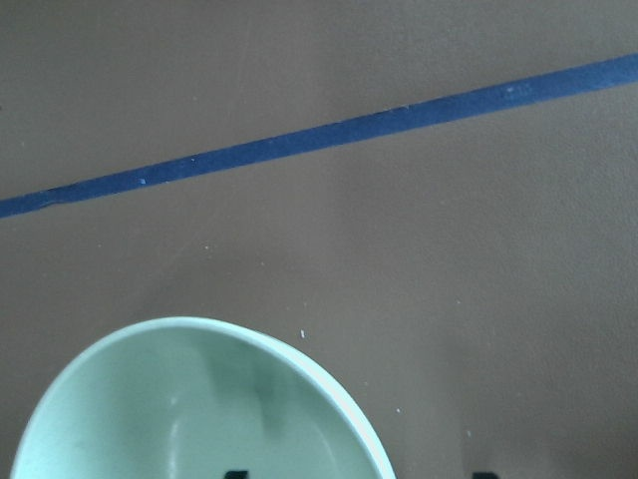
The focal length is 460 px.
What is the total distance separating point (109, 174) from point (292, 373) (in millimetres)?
133

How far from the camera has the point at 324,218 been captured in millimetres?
189

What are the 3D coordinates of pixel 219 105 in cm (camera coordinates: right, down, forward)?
(-4.6, -6.0, 21.0)

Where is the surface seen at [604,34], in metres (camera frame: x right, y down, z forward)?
(0.101, -0.072, 0.163)

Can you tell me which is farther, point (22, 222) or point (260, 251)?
point (22, 222)

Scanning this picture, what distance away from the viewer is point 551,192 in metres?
0.163

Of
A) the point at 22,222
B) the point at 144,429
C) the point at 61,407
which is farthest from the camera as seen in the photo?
the point at 22,222

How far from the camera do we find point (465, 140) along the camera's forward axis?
0.572 ft

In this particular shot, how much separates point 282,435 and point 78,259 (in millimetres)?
132

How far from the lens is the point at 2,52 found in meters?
0.259

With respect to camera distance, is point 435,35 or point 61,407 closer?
point 61,407

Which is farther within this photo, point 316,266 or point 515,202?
point 316,266

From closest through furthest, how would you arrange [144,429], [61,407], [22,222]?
[61,407] → [144,429] → [22,222]

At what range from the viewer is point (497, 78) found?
0.567 ft

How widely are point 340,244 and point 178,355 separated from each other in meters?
0.076

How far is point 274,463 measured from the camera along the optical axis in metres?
0.180

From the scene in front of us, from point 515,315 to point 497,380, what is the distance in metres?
0.024

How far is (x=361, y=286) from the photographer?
0.181m

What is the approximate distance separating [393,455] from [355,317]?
0.171 ft

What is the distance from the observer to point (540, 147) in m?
0.166

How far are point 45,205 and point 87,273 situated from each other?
46mm

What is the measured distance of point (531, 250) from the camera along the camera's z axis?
163 millimetres

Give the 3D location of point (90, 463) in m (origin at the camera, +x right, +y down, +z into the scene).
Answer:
(-0.085, 0.083, 0.170)
